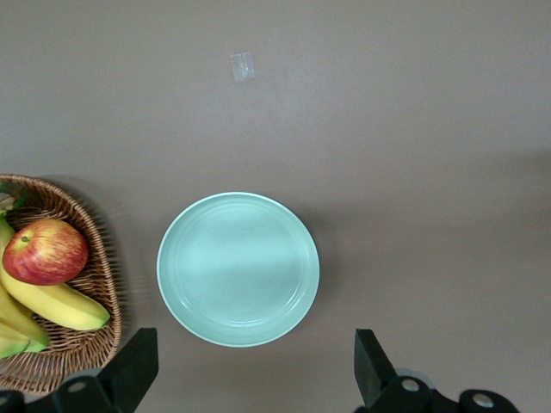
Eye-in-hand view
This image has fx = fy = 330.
1. If I poke the brown wicker basket at pixel (31, 373) on its right side, will it slide toward the centre of the photo?
1) yes 2) no
2) no
2. If the image is split into two equal columns numbered 0 and 1 from the left, which holds the brown wicker basket at pixel (31, 373), column 0 or column 1?
1) column 1 2) column 0
2) column 0
